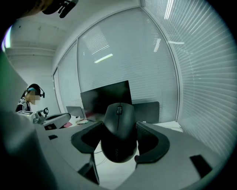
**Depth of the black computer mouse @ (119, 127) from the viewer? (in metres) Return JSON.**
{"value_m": 0.093}

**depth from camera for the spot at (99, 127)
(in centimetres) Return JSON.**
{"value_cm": 8.8}

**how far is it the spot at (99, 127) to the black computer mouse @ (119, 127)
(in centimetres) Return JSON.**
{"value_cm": 3.5}

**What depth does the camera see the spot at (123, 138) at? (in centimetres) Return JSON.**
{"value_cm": 8.3}

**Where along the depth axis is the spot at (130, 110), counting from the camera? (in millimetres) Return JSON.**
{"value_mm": 111}

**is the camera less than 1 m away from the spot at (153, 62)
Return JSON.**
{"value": true}

